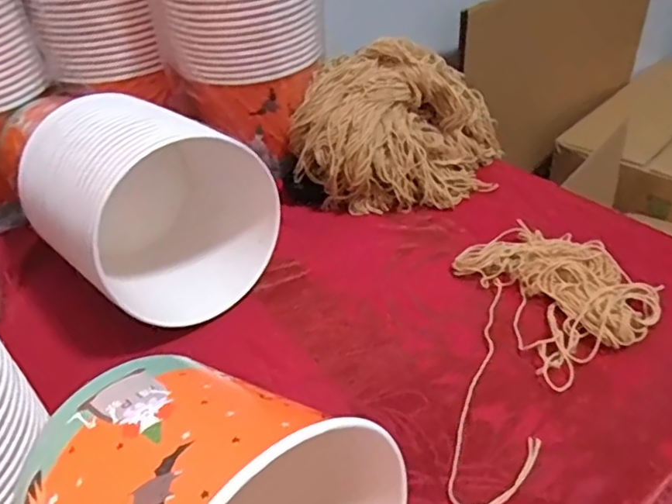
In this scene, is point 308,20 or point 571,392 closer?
point 571,392

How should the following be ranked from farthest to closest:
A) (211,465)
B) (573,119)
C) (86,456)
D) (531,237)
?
(573,119) → (531,237) → (86,456) → (211,465)

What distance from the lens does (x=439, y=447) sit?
41.0cm

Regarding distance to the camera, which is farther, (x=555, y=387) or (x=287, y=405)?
(x=555, y=387)

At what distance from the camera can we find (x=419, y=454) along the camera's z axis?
1.330 feet

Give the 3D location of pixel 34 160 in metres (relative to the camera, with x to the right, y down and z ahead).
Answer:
(-0.250, -0.076, 0.504)

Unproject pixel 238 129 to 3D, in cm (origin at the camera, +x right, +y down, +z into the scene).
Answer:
(-10.8, -13.5, 66.0)

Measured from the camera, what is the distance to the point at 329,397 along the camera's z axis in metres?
0.449

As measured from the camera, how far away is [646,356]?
45.0 cm

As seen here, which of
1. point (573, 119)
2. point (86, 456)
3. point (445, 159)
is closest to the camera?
point (86, 456)

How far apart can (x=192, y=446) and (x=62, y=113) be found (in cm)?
37.7

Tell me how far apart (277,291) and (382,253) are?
112 mm

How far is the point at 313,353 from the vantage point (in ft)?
1.613

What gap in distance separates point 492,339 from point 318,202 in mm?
260

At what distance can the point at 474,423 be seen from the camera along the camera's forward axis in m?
0.422

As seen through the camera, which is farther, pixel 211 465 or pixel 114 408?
pixel 114 408

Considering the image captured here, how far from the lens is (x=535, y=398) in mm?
431

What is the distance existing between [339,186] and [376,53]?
155mm

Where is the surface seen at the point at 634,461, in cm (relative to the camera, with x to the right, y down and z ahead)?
(19.9, 14.0, 38.3)

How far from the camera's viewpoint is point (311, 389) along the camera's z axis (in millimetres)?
458

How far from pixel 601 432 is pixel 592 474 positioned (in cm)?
3.3

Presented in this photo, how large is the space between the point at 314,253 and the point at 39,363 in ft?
0.839

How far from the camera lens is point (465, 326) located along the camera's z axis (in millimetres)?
497
